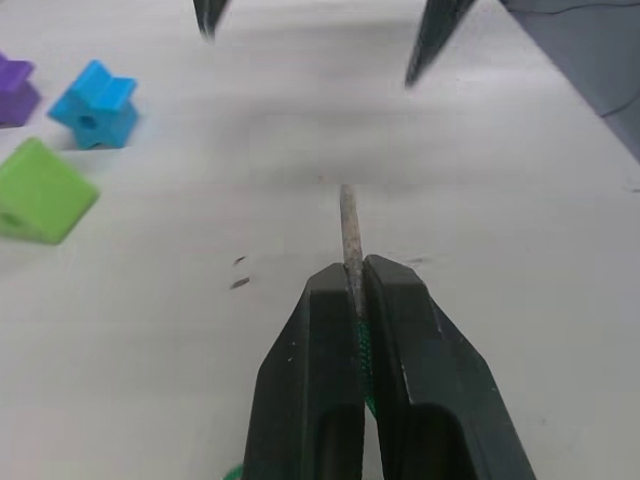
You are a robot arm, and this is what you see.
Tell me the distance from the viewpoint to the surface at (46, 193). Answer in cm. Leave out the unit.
16.2
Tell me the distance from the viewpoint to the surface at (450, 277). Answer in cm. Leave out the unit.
14.4
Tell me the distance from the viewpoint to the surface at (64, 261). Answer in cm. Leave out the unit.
15.9
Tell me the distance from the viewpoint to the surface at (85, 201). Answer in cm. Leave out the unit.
17.4
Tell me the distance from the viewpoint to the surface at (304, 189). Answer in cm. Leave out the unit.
17.6
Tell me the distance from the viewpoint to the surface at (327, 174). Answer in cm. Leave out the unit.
18.1
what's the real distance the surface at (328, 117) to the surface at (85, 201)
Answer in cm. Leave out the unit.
11.6
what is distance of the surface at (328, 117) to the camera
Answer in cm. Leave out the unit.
21.0
